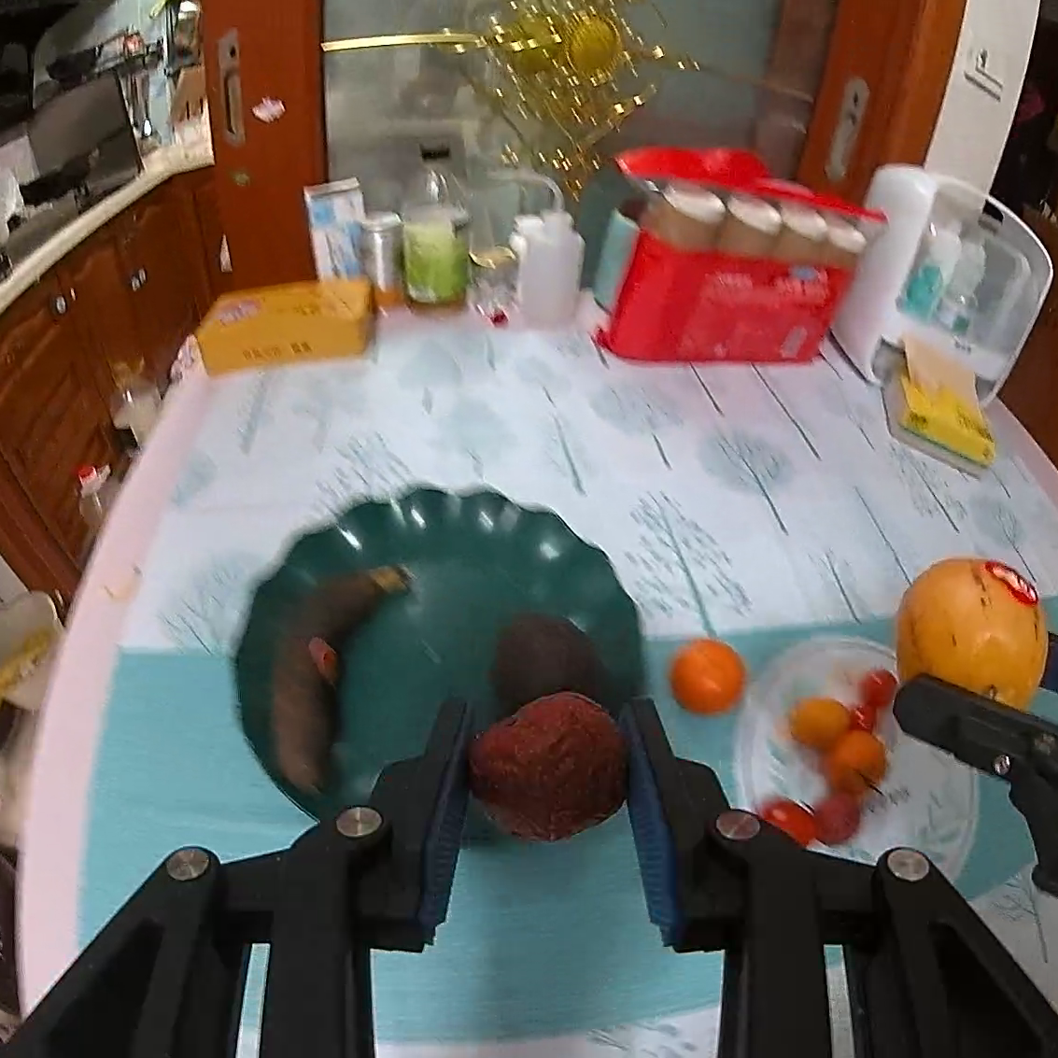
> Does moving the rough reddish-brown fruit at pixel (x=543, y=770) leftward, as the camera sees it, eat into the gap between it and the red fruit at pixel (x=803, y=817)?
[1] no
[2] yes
[1]
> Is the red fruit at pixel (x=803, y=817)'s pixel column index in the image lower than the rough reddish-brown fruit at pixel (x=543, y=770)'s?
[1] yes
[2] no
[2]
